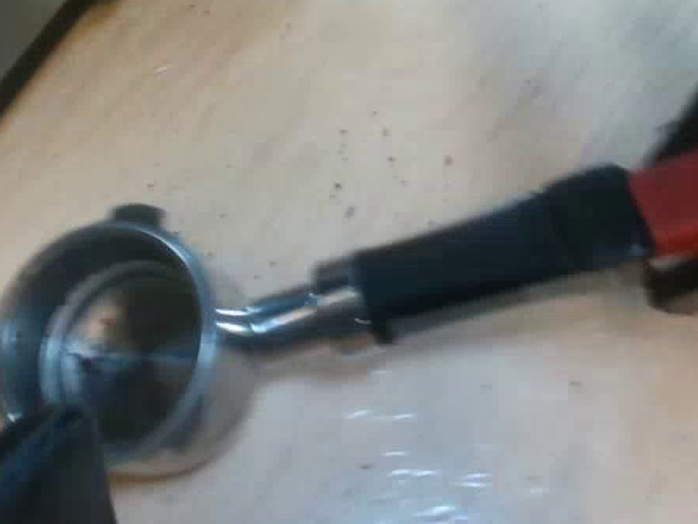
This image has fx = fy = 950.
The holder @ x=477, y=258 sits 231 mm from the camera.
The real-world distance between the holder @ x=477, y=258 and point x=361, y=382 is approximately 55 mm.
Point x=221, y=211 lies at roughly 285 mm from the camera.
Checking point x=548, y=135 against point x=375, y=507, the one with less depth is point x=375, y=507.
Point x=361, y=382 appears at a camera distance of 263 mm.
